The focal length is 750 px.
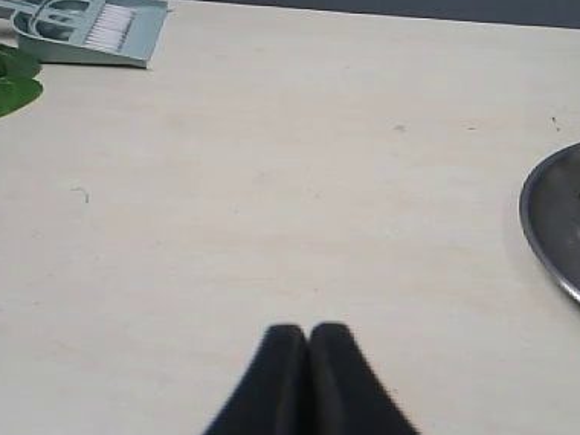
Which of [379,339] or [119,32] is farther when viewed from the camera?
[119,32]

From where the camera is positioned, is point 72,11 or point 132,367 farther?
point 72,11

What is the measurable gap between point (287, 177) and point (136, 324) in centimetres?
14.6

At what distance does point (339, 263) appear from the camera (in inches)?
15.87

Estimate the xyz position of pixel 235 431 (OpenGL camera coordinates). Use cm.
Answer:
(-0.6, -2.4, -8.5)

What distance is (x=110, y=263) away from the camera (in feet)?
1.320

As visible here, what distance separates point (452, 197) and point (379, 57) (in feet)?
0.652

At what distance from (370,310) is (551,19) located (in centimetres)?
69.0

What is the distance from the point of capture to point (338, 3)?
3.250ft

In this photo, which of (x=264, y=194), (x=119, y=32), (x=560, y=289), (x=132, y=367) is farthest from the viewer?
(x=119, y=32)

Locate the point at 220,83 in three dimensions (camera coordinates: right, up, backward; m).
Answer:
(-0.053, 0.103, -0.570)

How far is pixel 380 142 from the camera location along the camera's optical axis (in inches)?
19.77

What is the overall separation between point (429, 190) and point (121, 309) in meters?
0.198

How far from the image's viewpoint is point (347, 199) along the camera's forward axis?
45.0cm

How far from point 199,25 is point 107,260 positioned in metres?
0.323

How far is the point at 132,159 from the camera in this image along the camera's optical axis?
1.588ft

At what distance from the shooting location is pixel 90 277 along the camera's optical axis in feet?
1.291

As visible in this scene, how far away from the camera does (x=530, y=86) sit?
568 mm

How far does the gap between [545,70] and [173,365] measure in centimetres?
39.7

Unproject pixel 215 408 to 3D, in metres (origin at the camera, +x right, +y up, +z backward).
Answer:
(-0.032, -0.082, -0.327)

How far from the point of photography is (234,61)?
0.602m

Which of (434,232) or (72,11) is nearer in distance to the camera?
(434,232)

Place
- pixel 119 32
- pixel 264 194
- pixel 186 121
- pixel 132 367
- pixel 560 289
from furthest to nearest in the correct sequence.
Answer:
pixel 119 32, pixel 186 121, pixel 264 194, pixel 560 289, pixel 132 367
